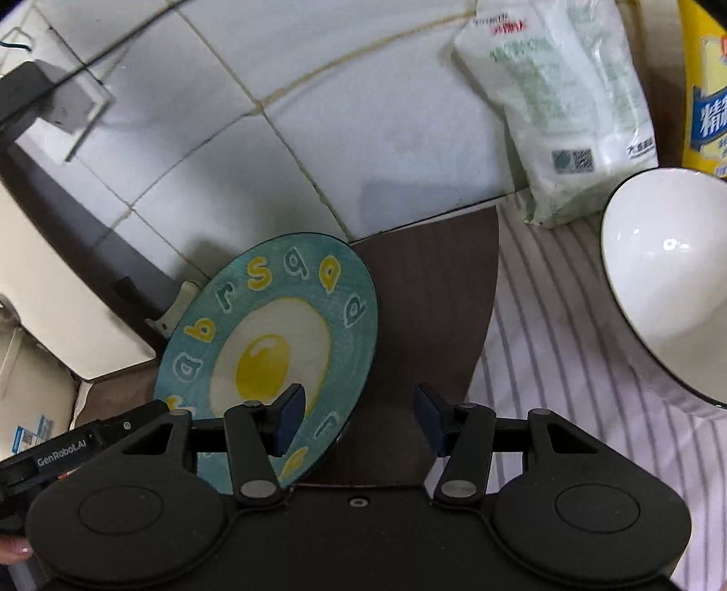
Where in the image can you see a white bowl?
(673, 282)

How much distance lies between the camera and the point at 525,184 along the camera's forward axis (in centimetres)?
21.5

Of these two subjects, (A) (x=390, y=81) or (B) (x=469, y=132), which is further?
(B) (x=469, y=132)

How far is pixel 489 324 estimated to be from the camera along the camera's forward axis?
175 mm

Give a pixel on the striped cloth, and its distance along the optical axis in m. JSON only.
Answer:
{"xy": [545, 387], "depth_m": 0.143}

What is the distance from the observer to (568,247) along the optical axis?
0.173m

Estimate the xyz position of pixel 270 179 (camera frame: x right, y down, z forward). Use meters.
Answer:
(-0.065, -0.097, 0.223)

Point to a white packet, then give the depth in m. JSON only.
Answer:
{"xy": [559, 109], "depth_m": 0.129}

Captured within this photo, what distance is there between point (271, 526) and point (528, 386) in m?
0.139

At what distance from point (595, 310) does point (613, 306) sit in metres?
0.058

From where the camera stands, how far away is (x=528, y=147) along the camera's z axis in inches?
6.17

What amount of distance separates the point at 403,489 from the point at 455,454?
1.7cm

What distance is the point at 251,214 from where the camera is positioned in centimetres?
24.9

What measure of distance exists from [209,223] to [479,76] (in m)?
0.228

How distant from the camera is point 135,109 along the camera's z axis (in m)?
0.161

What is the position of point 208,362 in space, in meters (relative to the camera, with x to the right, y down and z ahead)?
(-0.125, 0.039, 0.257)

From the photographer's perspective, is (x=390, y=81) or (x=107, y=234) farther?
(x=107, y=234)

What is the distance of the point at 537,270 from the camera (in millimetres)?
177

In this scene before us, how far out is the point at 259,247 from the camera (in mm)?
260

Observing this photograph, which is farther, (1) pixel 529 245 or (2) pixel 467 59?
(1) pixel 529 245
